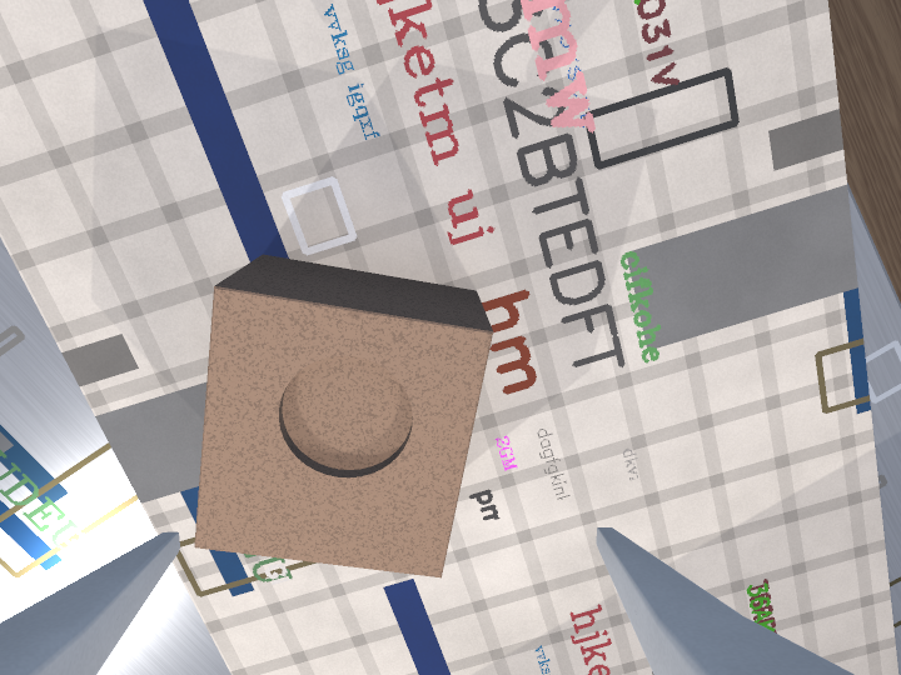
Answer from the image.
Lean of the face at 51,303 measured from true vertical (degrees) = 90
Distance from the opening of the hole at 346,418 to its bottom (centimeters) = 0.5
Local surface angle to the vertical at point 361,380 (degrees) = 90
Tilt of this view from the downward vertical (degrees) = 17
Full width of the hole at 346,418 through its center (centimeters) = 3.8
